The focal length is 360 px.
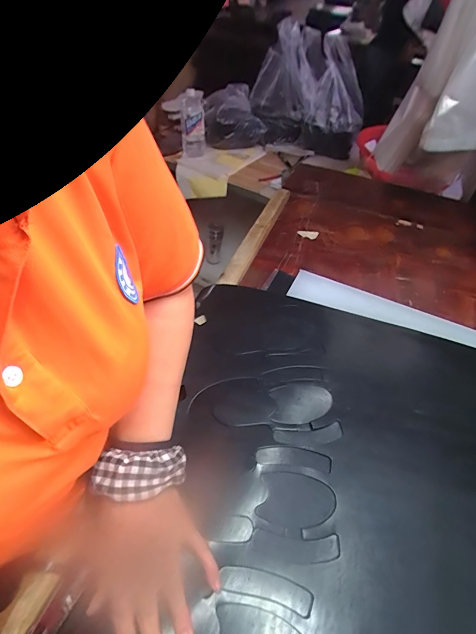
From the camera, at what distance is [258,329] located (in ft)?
1.798

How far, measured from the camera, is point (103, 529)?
33.4cm

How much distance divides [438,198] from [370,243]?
352mm

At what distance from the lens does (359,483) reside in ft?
1.328

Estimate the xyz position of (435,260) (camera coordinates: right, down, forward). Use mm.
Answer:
(420, -119, 763)

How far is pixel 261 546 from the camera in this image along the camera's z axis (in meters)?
0.352

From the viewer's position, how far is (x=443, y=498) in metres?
0.402

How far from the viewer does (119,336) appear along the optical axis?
0.243 meters

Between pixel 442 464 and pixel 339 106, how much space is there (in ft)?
4.506

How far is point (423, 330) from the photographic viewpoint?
58.3cm

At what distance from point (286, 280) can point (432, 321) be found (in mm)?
255

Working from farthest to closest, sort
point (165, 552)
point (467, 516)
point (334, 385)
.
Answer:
point (334, 385) → point (467, 516) → point (165, 552)

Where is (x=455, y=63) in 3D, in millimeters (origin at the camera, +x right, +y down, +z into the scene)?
(375, -437, 620)

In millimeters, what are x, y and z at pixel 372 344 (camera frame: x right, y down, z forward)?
(207, 42, 551)

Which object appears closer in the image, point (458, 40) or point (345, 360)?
point (345, 360)

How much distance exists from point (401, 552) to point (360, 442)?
11.4 centimetres

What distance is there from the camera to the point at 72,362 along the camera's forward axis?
0.224m

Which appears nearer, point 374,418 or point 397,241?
point 374,418

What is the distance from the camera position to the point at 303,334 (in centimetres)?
55.2

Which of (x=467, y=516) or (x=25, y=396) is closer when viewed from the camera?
(x=25, y=396)

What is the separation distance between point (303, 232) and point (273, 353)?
0.379 meters

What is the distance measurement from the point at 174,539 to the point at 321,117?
1475 millimetres

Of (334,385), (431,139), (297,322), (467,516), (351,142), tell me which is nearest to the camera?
(467,516)
